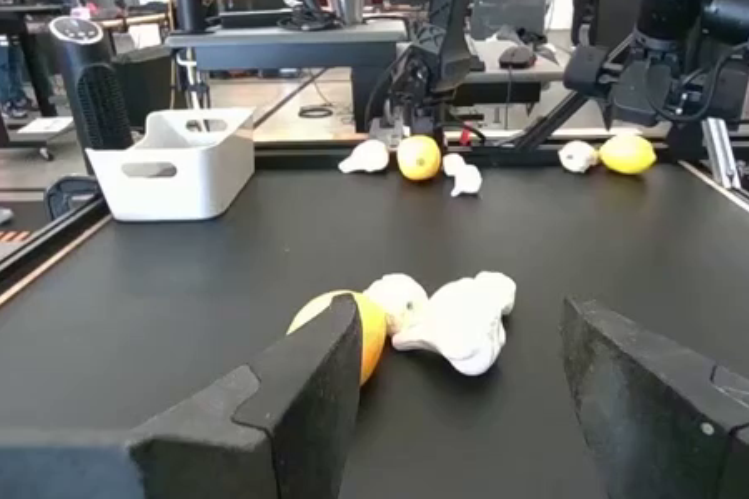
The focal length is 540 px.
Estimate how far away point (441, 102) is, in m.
0.726
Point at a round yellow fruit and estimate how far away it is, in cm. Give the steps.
Position in the image: (418, 150)
Edges: (398, 163), (440, 153)
Size in pixels = √((440 - 398)² + (163 - 153)²) = 43 px
Physical size ≈ 5.5 cm
Distance = focal length · physical size / size in pixels = 540 · 5.5 / 43 = 69.1 cm
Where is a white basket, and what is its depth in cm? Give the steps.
Position in the image: (173, 178)
Edges: (94, 168), (254, 163)
Size in pixels = √((254 - 94)² + (168 - 163)²) = 160 px
Physical size ≈ 18.4 cm
Distance = focal length · physical size / size in pixels = 540 · 18.4 / 160 = 62.1 cm
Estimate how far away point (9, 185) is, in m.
3.355
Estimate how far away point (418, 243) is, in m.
0.532
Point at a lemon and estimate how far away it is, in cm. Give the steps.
Position in the image: (626, 153)
Edges: (612, 138), (644, 170)
Size in pixels = √((644 - 612)² + (170 - 138)²) = 45 px
Physical size ≈ 5.7 cm
Distance = focal length · physical size / size in pixels = 540 · 5.7 / 45 = 68.4 cm
